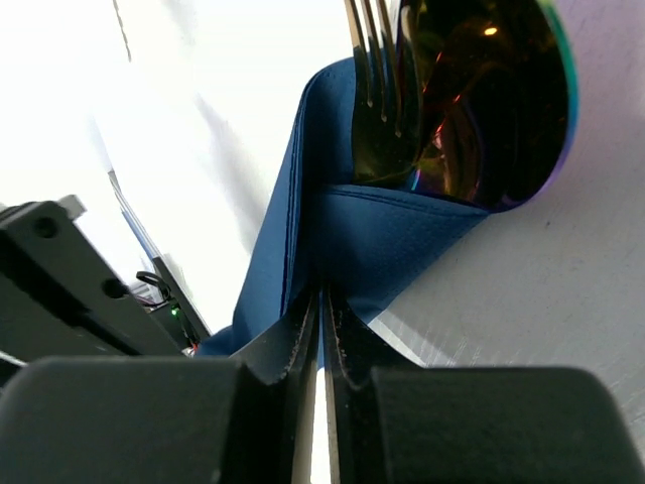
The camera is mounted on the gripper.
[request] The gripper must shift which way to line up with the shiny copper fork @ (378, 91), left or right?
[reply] Right.
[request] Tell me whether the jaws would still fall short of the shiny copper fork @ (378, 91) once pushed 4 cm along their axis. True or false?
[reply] False.
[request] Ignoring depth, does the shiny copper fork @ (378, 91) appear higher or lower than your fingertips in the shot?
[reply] Higher.
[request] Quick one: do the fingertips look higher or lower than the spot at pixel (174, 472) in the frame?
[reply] Higher.
